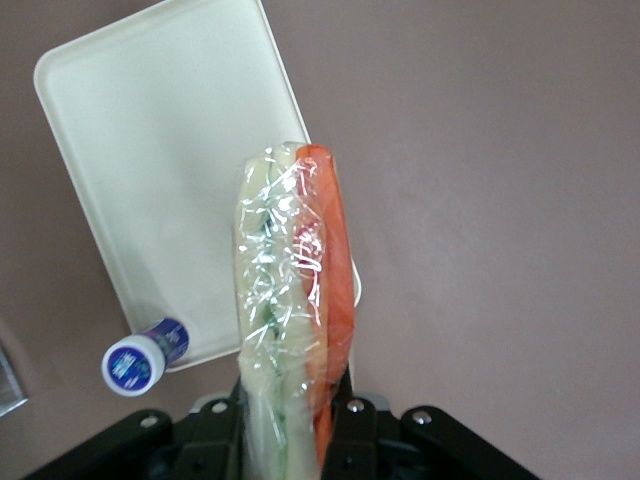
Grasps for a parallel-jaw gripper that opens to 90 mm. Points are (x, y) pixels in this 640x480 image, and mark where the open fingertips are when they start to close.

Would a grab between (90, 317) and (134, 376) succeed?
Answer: No

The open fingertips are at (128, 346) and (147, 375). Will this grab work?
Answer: No

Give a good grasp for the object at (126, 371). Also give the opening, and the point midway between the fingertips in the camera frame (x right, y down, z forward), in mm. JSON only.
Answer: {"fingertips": [[122, 328], [167, 386]], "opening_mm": 75, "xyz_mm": [-184, 120, 392]}

